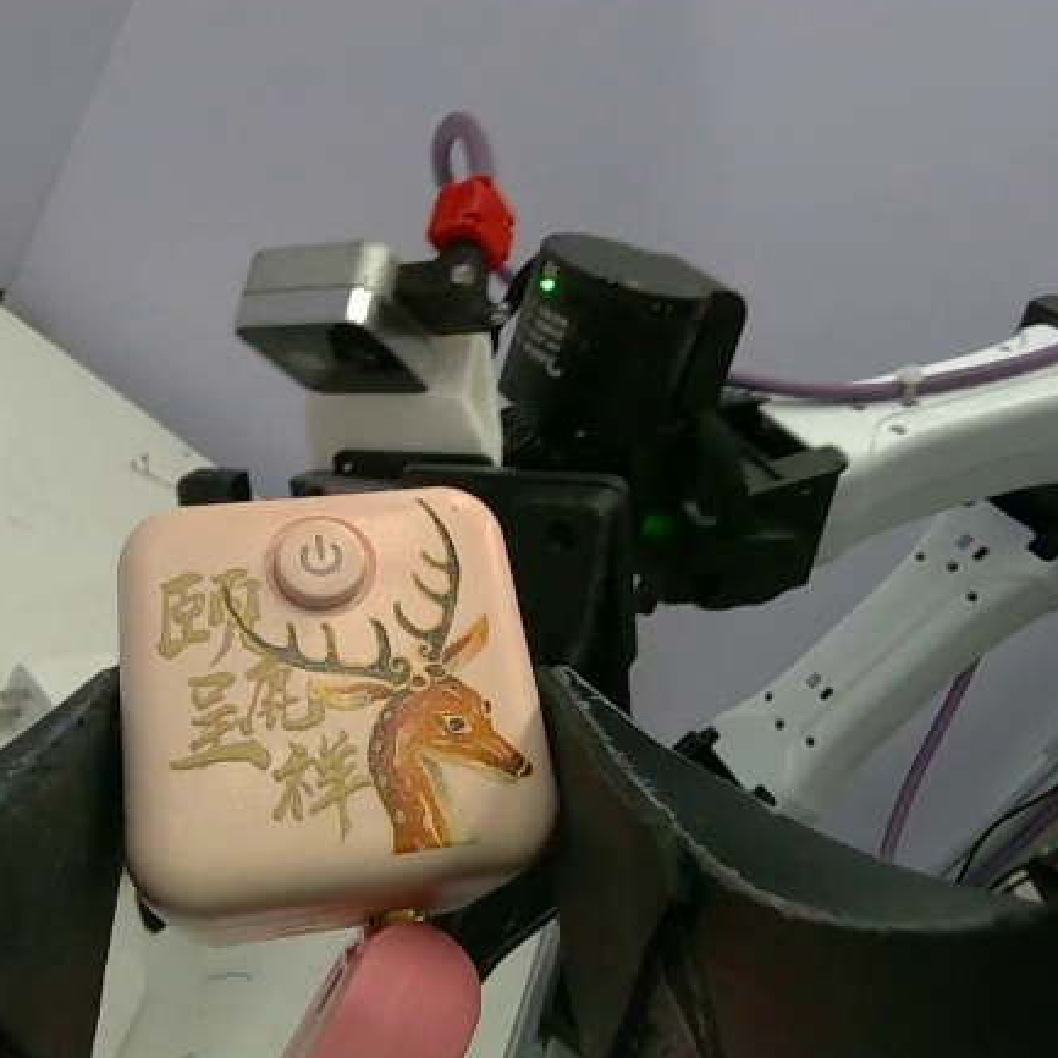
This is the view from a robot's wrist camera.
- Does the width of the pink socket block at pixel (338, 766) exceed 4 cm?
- yes
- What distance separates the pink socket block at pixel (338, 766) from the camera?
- Looks like 4.9 in.
